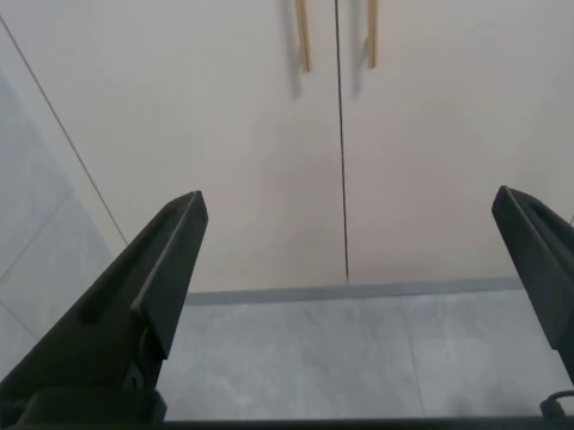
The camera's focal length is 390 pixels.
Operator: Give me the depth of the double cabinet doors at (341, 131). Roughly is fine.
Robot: 57 cm
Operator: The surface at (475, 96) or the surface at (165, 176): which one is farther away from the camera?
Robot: the surface at (165, 176)
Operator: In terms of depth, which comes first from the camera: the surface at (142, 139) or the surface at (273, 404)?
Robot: the surface at (142, 139)
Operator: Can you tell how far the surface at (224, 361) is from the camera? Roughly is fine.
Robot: 83 cm
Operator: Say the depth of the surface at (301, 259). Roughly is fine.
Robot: 75 cm
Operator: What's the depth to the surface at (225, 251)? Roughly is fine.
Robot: 74 cm
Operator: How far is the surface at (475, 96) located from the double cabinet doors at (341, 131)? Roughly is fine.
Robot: 20 cm
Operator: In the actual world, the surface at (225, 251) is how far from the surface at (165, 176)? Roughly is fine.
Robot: 19 cm
